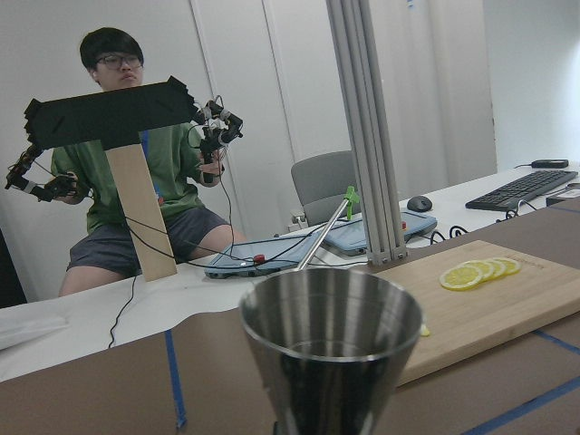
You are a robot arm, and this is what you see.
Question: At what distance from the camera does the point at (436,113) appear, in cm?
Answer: 270.1

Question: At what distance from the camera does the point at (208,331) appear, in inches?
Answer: 25.0

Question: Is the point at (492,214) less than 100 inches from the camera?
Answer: Yes

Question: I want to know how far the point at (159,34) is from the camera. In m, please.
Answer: 2.381

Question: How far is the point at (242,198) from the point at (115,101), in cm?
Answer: 156.6

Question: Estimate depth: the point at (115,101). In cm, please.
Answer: 113.0

